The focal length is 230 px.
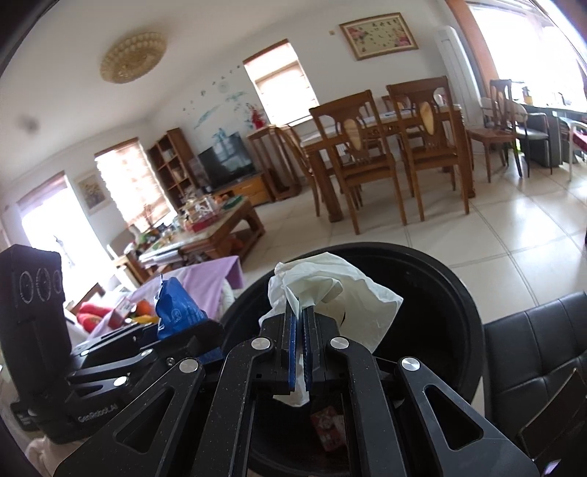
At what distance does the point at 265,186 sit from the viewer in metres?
3.590

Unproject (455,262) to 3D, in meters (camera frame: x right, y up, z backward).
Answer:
(1.029, -0.099, -1.175)

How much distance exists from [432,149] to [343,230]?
1.093m

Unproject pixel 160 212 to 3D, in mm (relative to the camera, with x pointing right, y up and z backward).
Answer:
(-2795, 708, -4177)

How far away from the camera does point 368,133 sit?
4.734ft

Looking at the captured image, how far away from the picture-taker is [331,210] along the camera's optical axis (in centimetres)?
221.8

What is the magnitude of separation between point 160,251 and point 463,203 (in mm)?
3058

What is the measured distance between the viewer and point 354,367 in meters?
0.069

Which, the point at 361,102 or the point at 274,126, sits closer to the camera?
the point at 361,102

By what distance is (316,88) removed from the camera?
9.903 feet

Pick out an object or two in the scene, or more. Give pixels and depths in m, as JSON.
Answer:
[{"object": "white tissue", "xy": [330, 290], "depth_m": 0.128}]

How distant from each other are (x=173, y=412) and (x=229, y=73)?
179.69 inches

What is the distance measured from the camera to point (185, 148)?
4041mm

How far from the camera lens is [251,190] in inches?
144.89

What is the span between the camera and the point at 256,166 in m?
3.674

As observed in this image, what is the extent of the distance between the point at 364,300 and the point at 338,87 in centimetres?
384.4

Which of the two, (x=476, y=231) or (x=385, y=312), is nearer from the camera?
(x=385, y=312)

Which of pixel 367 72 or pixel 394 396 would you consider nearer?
pixel 394 396
